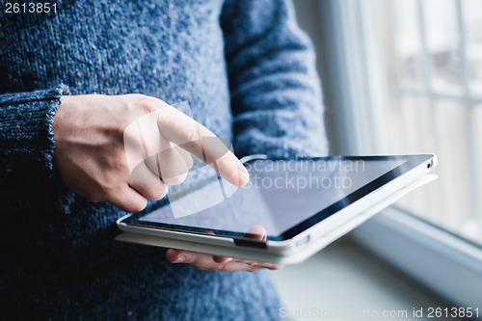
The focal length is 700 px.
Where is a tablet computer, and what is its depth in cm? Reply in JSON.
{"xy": [279, 206], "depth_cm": 59.4}
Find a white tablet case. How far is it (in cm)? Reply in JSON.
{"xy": [269, 255], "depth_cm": 51.3}
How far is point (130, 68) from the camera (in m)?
0.647
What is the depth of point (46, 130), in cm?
56.7
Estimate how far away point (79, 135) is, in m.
0.566
